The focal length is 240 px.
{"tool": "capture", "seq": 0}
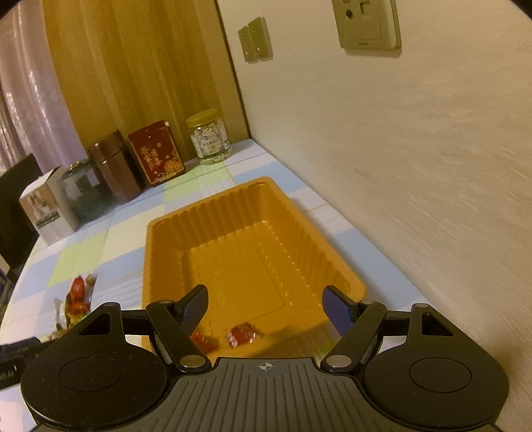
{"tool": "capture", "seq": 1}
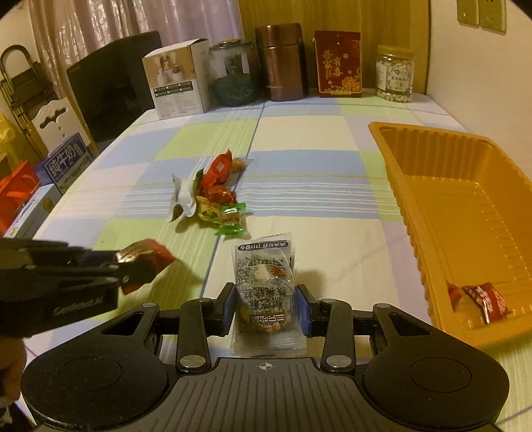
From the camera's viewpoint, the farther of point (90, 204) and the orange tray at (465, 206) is point (90, 204).
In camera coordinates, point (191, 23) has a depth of 1045 millimetres.
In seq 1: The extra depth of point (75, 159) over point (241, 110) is 200 millimetres.
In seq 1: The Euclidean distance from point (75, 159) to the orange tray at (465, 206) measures 1131 millimetres.
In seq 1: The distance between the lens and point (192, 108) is 541 millimetres.
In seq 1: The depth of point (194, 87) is 499 millimetres.
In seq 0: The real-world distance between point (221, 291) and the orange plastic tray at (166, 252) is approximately 110 millimetres.
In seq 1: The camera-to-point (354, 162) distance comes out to 326 millimetres.
